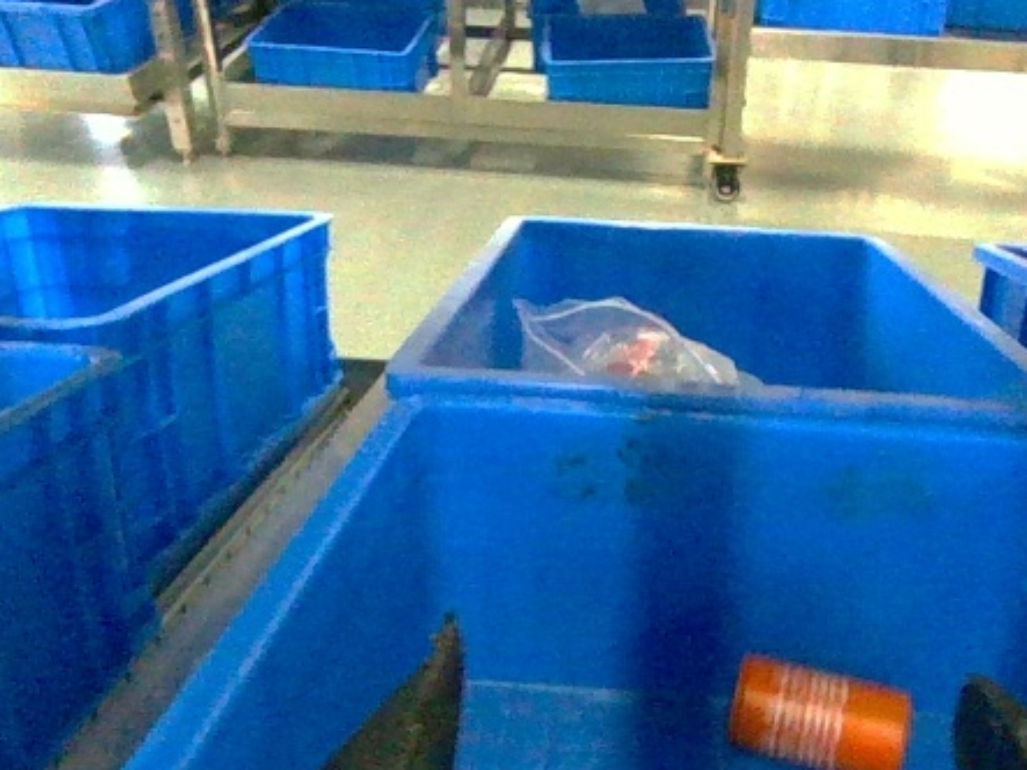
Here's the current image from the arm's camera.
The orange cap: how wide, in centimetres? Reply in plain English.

4.3 cm wide.

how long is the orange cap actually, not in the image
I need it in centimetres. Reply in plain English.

7.6 cm.

